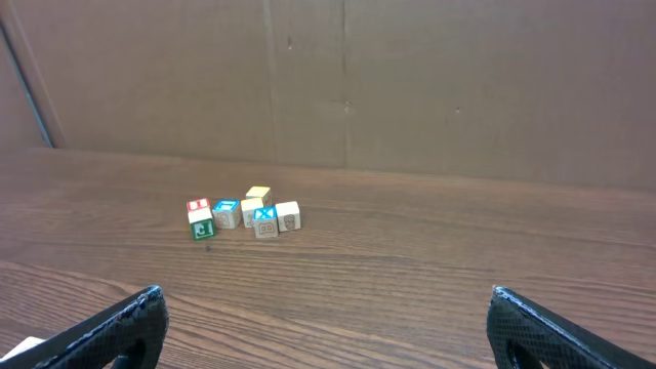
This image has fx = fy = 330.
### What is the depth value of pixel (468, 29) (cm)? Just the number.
49.7

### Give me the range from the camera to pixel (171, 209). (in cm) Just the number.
53.6

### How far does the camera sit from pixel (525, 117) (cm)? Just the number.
52.4

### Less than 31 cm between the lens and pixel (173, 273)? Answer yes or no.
no

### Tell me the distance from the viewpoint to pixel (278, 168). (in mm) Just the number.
671

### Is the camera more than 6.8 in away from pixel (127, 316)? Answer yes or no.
no

